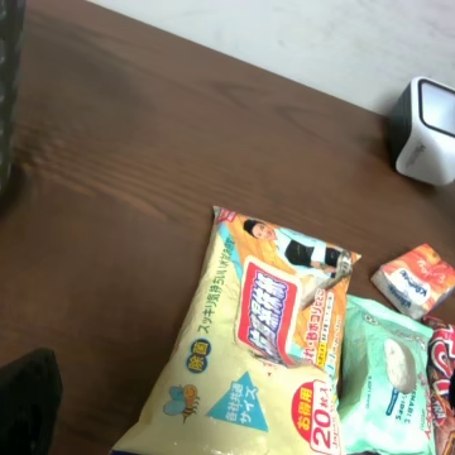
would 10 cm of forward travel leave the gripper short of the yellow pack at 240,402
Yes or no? no
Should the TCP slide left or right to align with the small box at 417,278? That's right.
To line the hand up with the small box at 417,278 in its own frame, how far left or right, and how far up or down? You'd move 0.144 m to the right and 0.125 m down.
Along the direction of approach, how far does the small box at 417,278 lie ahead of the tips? Roughly 0.232 m.
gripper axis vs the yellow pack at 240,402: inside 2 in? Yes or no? no
